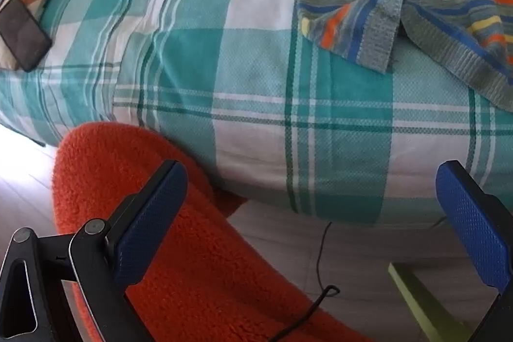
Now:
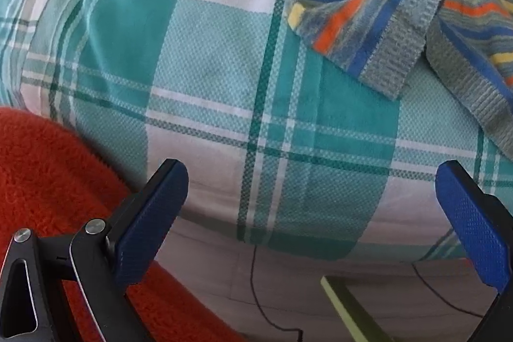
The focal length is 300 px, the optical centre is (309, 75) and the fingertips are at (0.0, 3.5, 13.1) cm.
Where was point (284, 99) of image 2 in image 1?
[306, 86]
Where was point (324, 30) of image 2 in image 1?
[325, 33]
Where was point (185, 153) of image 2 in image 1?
[241, 137]
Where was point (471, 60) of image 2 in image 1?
[448, 32]
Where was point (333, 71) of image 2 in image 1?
[338, 60]
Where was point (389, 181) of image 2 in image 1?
[393, 137]
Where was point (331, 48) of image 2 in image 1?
[333, 44]
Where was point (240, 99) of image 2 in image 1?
[276, 90]
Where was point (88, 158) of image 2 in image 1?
[158, 153]
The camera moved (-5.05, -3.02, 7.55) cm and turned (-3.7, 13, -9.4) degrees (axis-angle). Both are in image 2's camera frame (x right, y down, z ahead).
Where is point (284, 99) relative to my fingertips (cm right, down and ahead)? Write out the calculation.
Same point in image 1: (306, 86)
Lens distortion: small
Without the rotation = (306, 86) rotated by (3.7, -13, 9.4) degrees = (237, 60)
Parallax in x = 237 − 284 = -47 px
Pixels from centre = 237 − 309 = -72 px
Depth = (focal length × move right − pixels from centre × move ahead) ÷ parallax = (300 × (-5.05) − (-72) × 7.55) ÷ (-47) = (-1515 − (-543.6)) ÷ (-47) = -971.4 ÷ (-47) = 20.7 cm
Right of the camera = (x − centre x) × depth ÷ focal length = (284 − 309) × 20.7 ÷ 300 = -1.7 cm
Down from the camera = (y − centre y) × depth ÷ focal length = (99 − 75) × 20.7 ÷ 300 = 1.7 cm
From the fingertips = (right, down, depth) − fingertips = (-1.7, 1.7, 20.7) − (0.0, 3.5, 13.1) = (-1.7, -1.8, 7.6) cm
Between the fingers? no
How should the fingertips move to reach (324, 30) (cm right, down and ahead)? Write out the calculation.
Same point in image 1: (325, 33)
Lens distortion: small
Without the rotation = (325, 33) rotated by (3.7, -13, 9.4) degrees = (265, 10)
Parallax in x = 265 − 324 = -59 px
Pixels from centre = 265 − 309 = -44 px
Depth = (focal length × move right − pixels from centre × move ahead) ÷ parallax = (300 × (-5.05) − (-44) × 7.55) ÷ (-59) = (-1515 − (-332.2)) ÷ (-59) = -1182.8 ÷ (-59) = 20.0 cm
Right of the camera = (x − centre x) × depth ÷ focal length = (324 − 309) × 20.0 ÷ 300 = 1.0 cm
Down from the camera = (y − centre y) × depth ÷ focal length = (30 − 75) × 20.0 ÷ 300 = -3.0 cm
From the fingertips = (right, down, depth) − fingertips = (1.0, -3.0, 20.0) − (0.0, 3.5, 13.1) = (1.0, -6.5, 6.9) cm
Between the fingers? no
